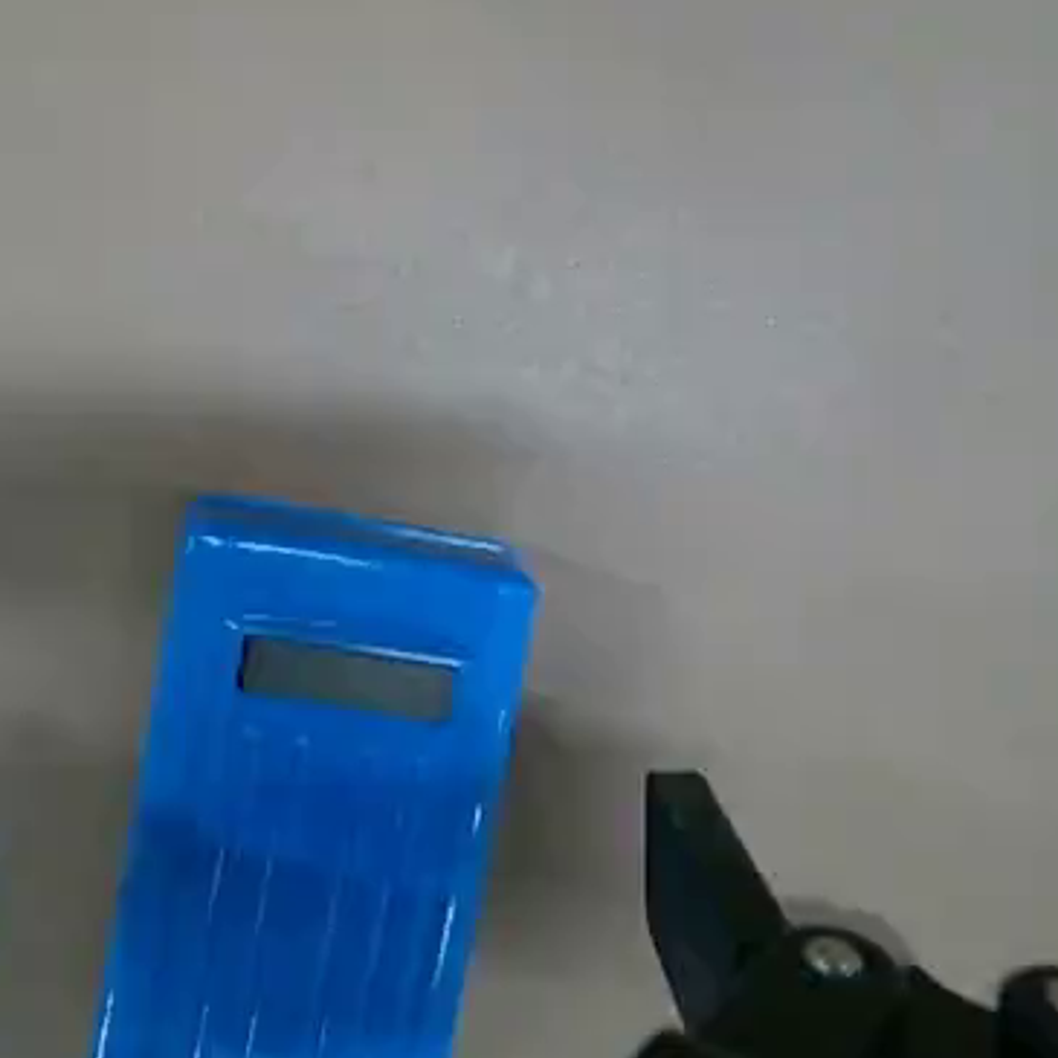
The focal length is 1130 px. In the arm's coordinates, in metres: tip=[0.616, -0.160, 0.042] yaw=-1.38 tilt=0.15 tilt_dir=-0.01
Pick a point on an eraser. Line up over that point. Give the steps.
Eraser: at (320, 781)
Going straight down, the gripper lands at: (325, 776)
Error right in the image ≈ -0.001 m
Error up in the image ≈ -0.001 m
Image right, in the arm's axes = (cos(yaw), sin(yaw)) = (cos(-1.38), sin(-1.38)) = (0.190, -0.982)
Image up, in the arm's axes = (-sin(yaw), cos(yaw)) = (0.982, 0.190)
Move = error right × image right + error up × image up = -0.001 × (0.190, -0.982) + (-0.001) × (0.982, 0.190) = (-0.001, 0.001) m
Target = tip + move = (0.616, -0.160) + (-0.001, 0.001) = (0.615, -0.159) m
Length of the move = √((-0.001)² + 0.001²) = 0.001 m
Lined up before moving (within 0.02 m)? 0.001 < 0.02, so yes
